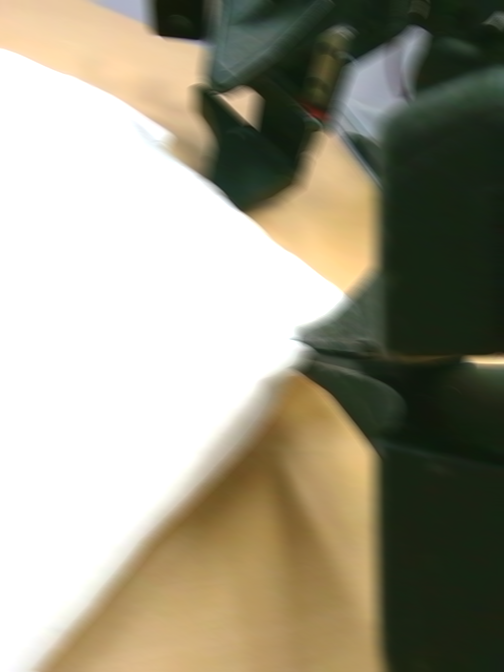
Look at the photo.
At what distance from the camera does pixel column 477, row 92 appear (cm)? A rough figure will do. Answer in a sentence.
Pixel column 477, row 92 is at a depth of 3 centimetres.
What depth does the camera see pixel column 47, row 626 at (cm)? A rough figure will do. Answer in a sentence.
The camera sees pixel column 47, row 626 at a depth of 9 centimetres.
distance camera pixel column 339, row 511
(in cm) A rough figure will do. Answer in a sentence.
The z-distance from the camera to pixel column 339, row 511 is 15 centimetres.
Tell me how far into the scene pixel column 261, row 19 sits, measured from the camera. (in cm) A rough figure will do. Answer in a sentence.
The scene depth at pixel column 261, row 19 is 18 centimetres.
